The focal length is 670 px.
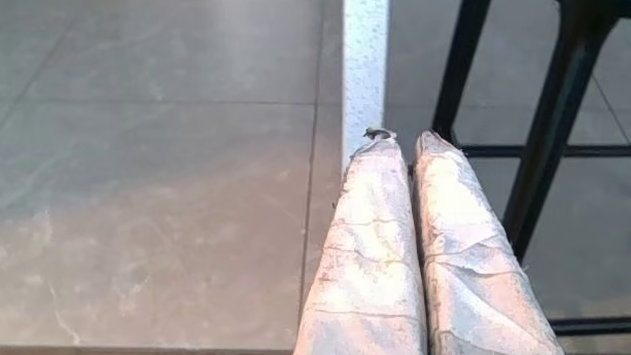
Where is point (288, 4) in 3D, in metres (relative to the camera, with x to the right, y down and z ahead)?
(-0.067, -0.454, 1.787)

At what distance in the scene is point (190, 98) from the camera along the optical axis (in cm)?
143.9

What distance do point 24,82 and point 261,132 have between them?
559mm

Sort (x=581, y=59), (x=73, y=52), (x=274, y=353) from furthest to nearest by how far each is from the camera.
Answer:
1. (x=73, y=52)
2. (x=274, y=353)
3. (x=581, y=59)

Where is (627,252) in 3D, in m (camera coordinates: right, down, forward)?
(0.510, 0.123, 1.070)

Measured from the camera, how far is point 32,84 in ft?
4.874

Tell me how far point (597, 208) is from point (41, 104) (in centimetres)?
111.3

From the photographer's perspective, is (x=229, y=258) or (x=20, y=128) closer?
(x=229, y=258)

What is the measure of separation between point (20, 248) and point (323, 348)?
3.651 feet

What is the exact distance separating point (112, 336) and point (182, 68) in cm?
75.2

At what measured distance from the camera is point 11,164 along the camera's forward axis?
1268mm

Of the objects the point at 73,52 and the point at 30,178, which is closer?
the point at 30,178

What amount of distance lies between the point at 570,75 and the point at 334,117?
797mm

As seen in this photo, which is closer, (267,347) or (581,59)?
(581,59)

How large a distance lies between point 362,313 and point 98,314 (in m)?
0.967

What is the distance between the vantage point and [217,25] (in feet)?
5.591

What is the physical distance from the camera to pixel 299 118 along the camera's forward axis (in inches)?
54.32

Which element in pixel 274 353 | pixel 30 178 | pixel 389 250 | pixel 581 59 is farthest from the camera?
pixel 30 178

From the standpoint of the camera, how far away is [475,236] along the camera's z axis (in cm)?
10.6

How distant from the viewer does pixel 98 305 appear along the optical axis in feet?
3.283

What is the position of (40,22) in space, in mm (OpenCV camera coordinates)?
(-680, -386, 1716)

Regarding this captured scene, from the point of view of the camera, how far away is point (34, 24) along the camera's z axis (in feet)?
5.598

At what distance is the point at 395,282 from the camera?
0.321 feet
